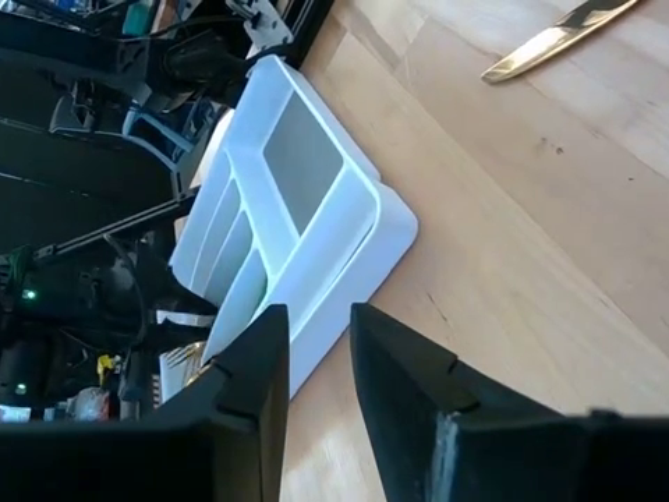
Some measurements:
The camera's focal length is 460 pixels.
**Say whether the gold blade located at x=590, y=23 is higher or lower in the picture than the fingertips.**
higher

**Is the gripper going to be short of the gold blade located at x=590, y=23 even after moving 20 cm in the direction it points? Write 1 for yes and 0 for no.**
0

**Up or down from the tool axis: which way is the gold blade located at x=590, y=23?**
up

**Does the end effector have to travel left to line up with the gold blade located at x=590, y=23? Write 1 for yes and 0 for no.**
0

